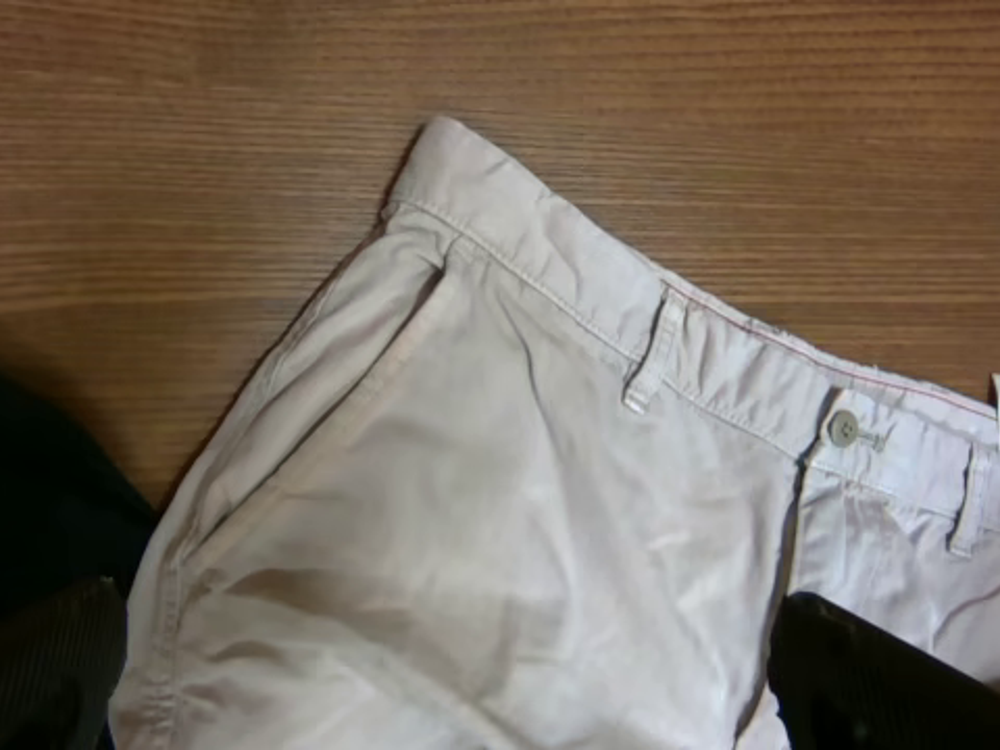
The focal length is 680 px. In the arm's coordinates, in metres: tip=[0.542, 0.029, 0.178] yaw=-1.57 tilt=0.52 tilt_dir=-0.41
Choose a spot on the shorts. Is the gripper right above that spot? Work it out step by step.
Shorts: at (511, 480)
Where the gripper would land: (348, 469)
Offset right in the image ~ 0.069 m
Offset up in the image ~ -0.006 m
Image right, in the arm's axes = (cos(yaw), sin(yaw)) = (cos(-1.57), sin(-1.57)) = (0.001, -1.000)
Image up, in the arm's axes = (-sin(yaw), cos(yaw)) = (1.000, 0.001)
Move = offset right * image right + offset up * image up = 0.069 * (0.001, -1.000) + (-0.006) * (1.000, 0.001) = (-0.006, -0.069) m
Goal = tip + move = (0.542, 0.029) + (-0.006, -0.069) = (0.536, -0.040) m
Length of the move = sqrt((-0.006)**2 + (-0.069)**2) = 0.069 m
Lined up (within 0.02 m)? 0.069 >= 0.02, so no
